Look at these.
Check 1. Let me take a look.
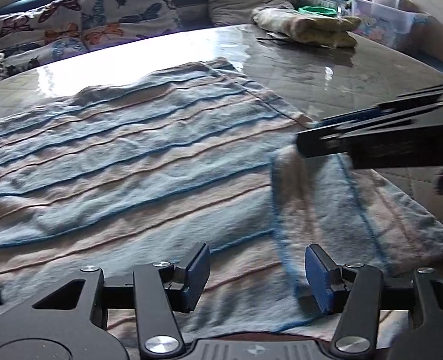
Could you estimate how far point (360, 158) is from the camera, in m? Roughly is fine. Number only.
0.14

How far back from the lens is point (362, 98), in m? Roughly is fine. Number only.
0.38

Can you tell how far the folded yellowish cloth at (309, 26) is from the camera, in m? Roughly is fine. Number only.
0.52

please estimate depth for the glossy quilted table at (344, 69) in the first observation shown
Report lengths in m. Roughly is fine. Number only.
0.45

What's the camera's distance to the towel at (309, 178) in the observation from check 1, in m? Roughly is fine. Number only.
0.24

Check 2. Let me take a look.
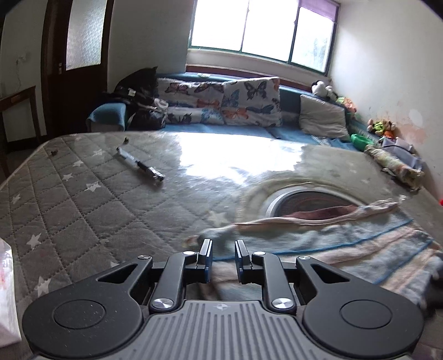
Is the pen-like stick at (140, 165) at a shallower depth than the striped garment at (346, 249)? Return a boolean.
False

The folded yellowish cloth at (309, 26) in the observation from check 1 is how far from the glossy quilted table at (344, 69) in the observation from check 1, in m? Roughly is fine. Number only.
0.12

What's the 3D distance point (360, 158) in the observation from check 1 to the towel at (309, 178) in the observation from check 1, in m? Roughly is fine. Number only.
0.10

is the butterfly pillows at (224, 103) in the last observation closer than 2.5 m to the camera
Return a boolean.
True

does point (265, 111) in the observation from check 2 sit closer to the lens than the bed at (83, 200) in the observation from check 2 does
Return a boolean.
False

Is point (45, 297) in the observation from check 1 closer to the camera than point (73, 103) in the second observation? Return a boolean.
True

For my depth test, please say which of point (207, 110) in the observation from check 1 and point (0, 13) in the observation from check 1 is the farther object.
point (0, 13) in the observation from check 1

